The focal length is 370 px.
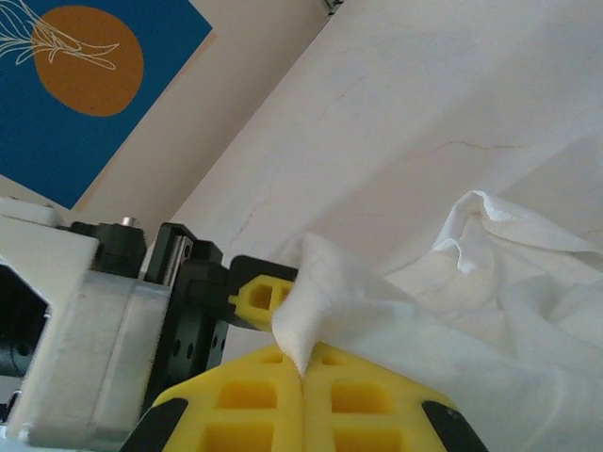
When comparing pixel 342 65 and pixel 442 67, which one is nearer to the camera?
pixel 442 67

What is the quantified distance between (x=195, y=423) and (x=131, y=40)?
0.685 m

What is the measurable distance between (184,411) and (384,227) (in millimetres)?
339

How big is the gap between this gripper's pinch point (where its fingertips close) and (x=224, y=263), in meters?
0.430

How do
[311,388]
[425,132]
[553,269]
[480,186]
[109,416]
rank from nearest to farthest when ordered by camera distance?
[311,388] → [109,416] → [553,269] → [480,186] → [425,132]

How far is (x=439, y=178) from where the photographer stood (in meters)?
0.370

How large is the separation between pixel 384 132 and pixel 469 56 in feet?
0.424

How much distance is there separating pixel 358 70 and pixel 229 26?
0.288 metres

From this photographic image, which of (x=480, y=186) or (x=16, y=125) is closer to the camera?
(x=480, y=186)

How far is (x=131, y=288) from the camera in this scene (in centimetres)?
9.6

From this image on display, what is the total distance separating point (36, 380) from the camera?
84 mm

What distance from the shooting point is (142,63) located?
2.027ft

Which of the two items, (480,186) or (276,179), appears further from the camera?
(276,179)

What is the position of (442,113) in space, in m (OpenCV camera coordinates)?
(0.159, -0.125, 0.410)

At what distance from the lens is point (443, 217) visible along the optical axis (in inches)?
13.66

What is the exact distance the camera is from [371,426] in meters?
0.059

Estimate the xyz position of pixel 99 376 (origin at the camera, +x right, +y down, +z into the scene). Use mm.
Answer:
(-48, 36, 88)

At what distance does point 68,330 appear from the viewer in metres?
0.088

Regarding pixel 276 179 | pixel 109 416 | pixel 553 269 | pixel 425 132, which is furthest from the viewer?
pixel 276 179

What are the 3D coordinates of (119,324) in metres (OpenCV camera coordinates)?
(-0.045, 0.025, 0.092)

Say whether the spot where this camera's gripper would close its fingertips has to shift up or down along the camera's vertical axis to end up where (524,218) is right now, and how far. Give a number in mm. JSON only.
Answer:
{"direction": "up", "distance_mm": 39}

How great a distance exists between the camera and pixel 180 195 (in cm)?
73.6

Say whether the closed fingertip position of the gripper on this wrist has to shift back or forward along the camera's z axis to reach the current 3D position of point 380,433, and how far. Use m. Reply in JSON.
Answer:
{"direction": "back", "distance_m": 0.035}

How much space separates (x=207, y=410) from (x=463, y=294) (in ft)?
0.772

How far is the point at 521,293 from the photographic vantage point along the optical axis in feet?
0.815

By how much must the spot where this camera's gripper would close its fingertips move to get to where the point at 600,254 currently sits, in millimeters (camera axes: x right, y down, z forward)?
(205, -14, 158)

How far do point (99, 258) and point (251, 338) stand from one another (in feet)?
1.109
